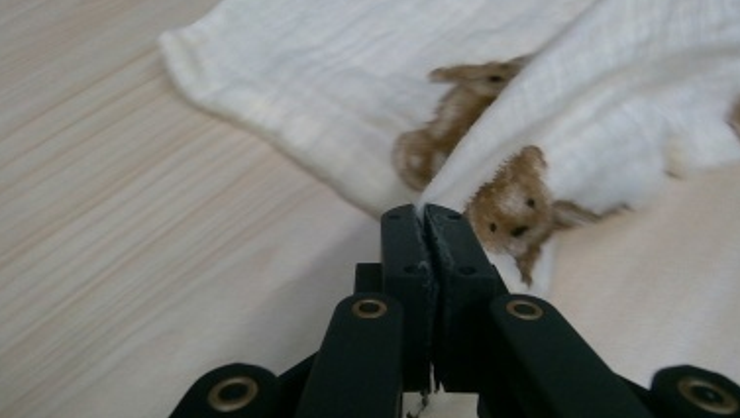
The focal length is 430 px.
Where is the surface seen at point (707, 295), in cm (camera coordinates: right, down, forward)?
(11.3, 2.9, 13.7)

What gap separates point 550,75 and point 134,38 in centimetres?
17.9

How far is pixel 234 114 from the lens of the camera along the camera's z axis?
175 mm

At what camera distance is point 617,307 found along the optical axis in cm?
13.7

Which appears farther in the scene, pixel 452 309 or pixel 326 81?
pixel 326 81

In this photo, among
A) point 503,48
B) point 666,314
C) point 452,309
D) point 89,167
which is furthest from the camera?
point 503,48

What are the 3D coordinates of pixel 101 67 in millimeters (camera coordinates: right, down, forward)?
(-118, -62, 190)

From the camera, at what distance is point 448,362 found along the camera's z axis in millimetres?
77

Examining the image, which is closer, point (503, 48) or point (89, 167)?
point (89, 167)

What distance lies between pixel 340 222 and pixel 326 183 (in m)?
0.017

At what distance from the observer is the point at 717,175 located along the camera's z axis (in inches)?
6.15

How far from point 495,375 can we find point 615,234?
104 millimetres

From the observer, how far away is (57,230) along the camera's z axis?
15.6cm

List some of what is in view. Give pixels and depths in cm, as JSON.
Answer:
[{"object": "cloth", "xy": [558, 97], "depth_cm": 13.5}]

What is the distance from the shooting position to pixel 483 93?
170mm

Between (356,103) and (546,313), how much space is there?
0.128 meters

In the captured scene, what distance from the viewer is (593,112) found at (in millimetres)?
142

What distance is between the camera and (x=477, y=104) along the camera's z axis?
0.552 feet
